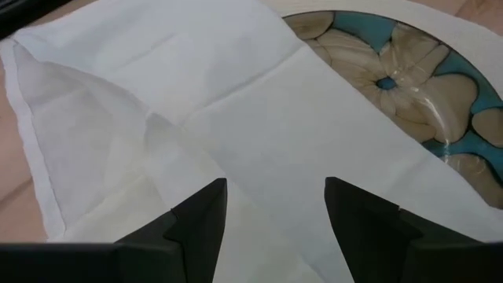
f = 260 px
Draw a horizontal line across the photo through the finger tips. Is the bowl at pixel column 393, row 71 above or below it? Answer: above
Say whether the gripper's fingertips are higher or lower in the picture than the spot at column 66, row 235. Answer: higher
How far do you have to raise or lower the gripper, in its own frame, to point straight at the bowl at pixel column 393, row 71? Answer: 0.040 metres up
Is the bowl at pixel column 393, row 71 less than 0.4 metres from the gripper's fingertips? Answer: yes
